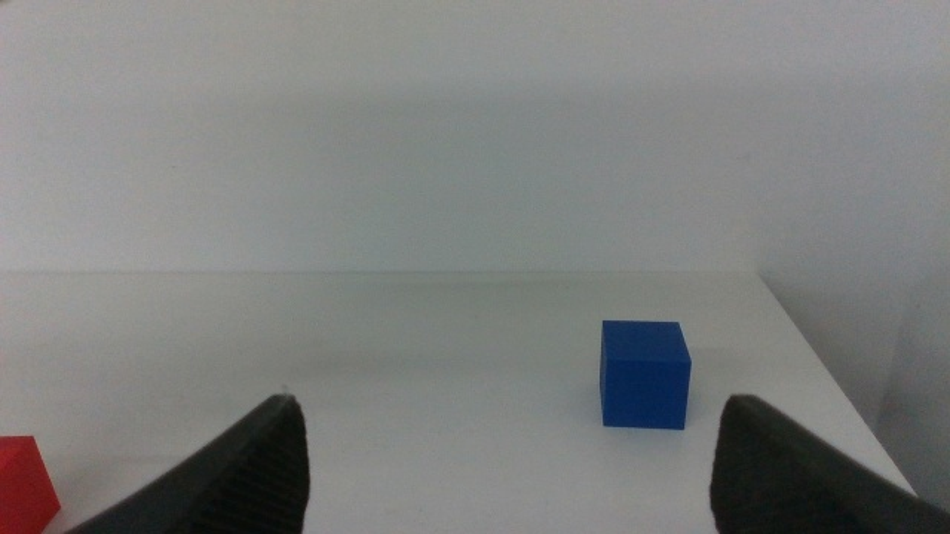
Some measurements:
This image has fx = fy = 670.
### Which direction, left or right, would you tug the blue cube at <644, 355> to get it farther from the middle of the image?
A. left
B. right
B

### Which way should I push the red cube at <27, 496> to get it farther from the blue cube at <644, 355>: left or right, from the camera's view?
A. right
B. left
B

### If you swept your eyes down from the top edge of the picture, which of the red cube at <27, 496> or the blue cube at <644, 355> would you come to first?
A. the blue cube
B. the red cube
A

